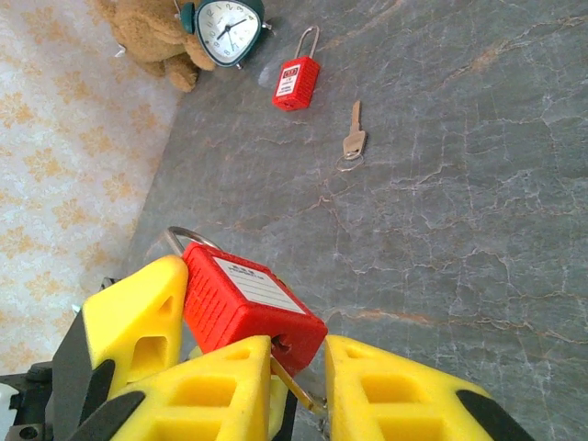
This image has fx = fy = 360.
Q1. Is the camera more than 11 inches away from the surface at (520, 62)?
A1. Nope.

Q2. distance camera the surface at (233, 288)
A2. Roughly 4.2 inches.

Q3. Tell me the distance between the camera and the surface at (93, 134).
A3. Roughly 25.2 inches.

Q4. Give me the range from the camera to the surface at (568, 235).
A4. Roughly 6.7 inches.

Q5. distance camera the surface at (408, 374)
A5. Roughly 2.8 inches.

